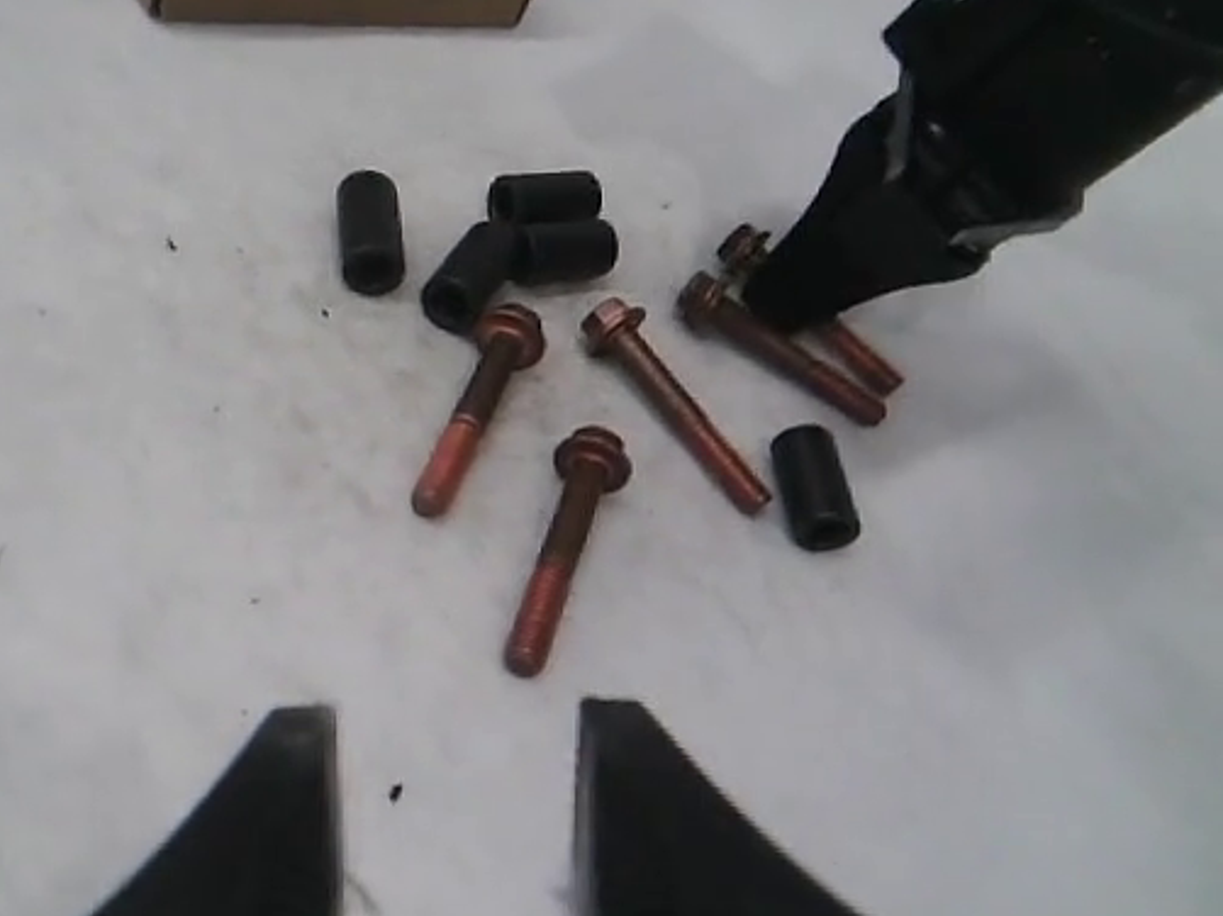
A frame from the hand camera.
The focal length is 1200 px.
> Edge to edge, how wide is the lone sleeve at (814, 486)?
1.7 cm
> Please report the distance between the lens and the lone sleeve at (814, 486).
30.7 cm
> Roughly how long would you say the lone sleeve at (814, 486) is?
3.4 cm
